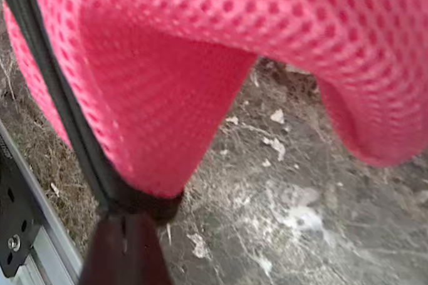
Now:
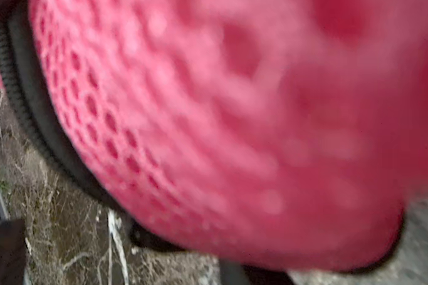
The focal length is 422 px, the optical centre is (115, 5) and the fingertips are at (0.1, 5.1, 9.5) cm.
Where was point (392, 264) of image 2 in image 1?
[385, 175]
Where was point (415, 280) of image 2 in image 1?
[399, 184]
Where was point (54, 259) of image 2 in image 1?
[85, 195]
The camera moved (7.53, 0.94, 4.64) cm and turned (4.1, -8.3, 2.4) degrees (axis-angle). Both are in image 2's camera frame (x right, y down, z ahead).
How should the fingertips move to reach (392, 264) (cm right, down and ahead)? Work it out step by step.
In image 1: (385, 175)
Lens distortion: small
Corrected for the turn = (385, 175) rotated by (-4.1, 8.3, -2.4) degrees = (502, 219)
Parallax in x = 502 - 392 = 110 px
Pixels from centre = 502 - 115 = 387 px
Depth = (focal length * move right - pixels from centre * move ahead) / parallax = (422 * 7.53 - 387 * 4.64) / 110 = (3177.66 - 1795.68) / 110 = 1381.98 / 110 = 12.6 cm
Right of the camera: about 8.4 cm
Down from the camera: about 7.3 cm
Offset = (right, down, depth) - fingertips = (8.4, 7.3, 12.6) - (0.1, 5.1, 9.5) = (8.3, 2.2, 3.1) cm
Between the fingers? no
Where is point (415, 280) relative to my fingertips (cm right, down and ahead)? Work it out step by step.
In image 1: (399, 184)
Lens distortion: small
Corrected for the turn = (399, 184) rotated by (-4.1, 8.3, -2.4) degrees = (521, 231)
Parallax in x = 521 - 415 = 106 px
Pixels from centre = 521 - 115 = 406 px
Depth = (focal length * move right - pixels from centre * move ahead) / parallax = (422 * 7.53 - 406 * 4.64) / 106 = (3177.66 - 1883.84) / 106 = 1293.82 / 106 = 12.2 cm
Right of the camera: about 8.7 cm
Down from the camera: about 7.4 cm
Offset = (right, down, depth) - fingertips = (8.7, 7.4, 12.2) - (0.1, 5.1, 9.5) = (8.6, 2.3, 2.7) cm
Between the fingers? no
